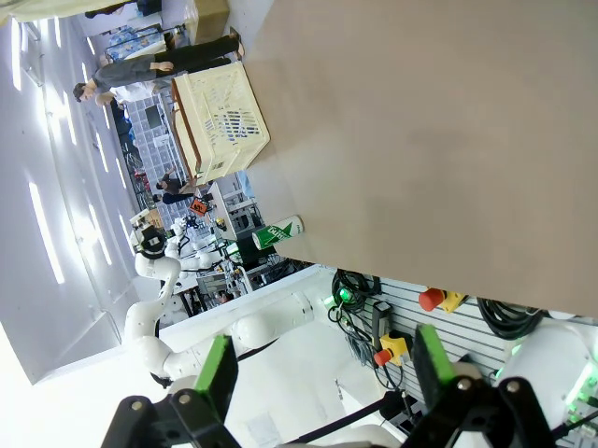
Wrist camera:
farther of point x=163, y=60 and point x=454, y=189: point x=163, y=60
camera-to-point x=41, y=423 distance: 52.7 inches
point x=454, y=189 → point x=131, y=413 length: 15.0 inches
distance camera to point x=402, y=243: 20.0 inches
